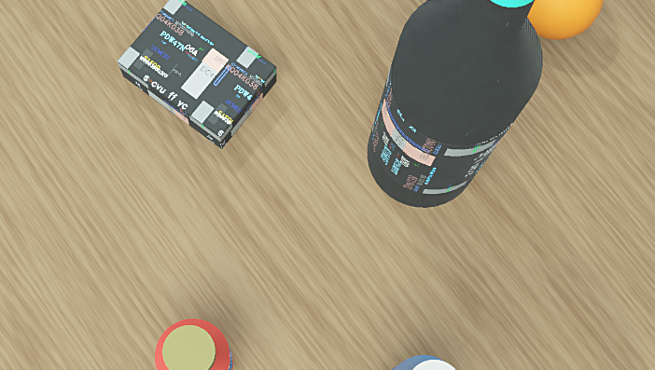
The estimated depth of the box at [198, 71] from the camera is seventy-two centimetres.
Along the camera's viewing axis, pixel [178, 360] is sixty-two centimetres out.
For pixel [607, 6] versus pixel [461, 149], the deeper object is pixel [607, 6].
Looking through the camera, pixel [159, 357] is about sixty-four centimetres away.
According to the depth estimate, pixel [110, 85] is seventy-five centimetres from the camera.
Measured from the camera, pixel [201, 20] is seventy-three centimetres away.
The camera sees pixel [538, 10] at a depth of seventy-three centimetres.
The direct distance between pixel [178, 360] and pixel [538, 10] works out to thirty-three centimetres.
